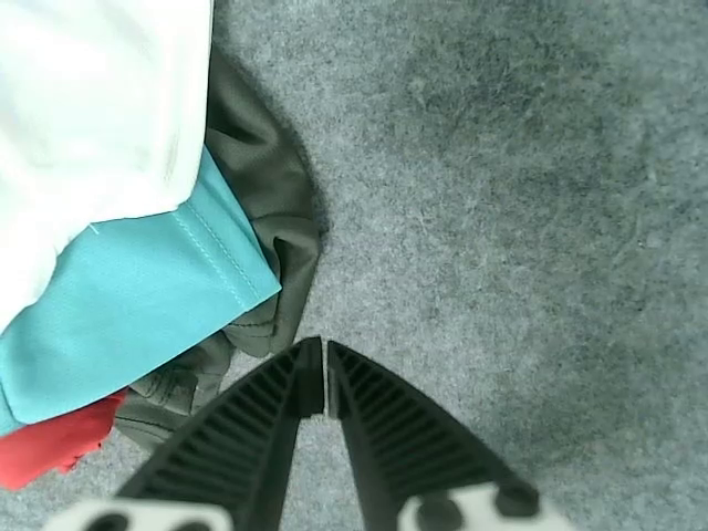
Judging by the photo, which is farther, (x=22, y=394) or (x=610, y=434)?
(x=610, y=434)

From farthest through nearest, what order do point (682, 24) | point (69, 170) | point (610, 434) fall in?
point (610, 434) > point (682, 24) > point (69, 170)

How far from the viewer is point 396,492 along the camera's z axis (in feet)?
0.258

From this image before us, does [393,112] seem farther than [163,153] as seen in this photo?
Yes

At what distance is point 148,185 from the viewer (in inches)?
6.82

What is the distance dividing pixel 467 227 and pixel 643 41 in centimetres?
10.4

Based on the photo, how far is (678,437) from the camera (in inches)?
9.59

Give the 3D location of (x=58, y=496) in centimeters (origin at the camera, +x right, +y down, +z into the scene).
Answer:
(-15.9, 12.4, 27.1)

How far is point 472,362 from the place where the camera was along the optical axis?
241 millimetres

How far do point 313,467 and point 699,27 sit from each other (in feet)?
0.870

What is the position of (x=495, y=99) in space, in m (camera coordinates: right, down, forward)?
(0.062, -0.072, 0.216)

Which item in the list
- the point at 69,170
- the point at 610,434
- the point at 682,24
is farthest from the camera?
the point at 610,434

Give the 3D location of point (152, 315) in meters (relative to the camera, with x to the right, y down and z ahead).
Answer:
(-0.072, 0.018, 0.180)

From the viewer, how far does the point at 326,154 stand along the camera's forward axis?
22.4cm

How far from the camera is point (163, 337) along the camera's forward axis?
0.599 feet

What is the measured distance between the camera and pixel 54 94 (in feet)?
0.556

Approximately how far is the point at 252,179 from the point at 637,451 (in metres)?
0.225

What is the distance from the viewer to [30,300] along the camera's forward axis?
15.9 cm

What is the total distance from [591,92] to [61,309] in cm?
22.3

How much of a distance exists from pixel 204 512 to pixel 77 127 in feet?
0.475

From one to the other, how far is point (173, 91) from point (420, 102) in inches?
4.01

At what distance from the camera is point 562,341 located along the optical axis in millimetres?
237
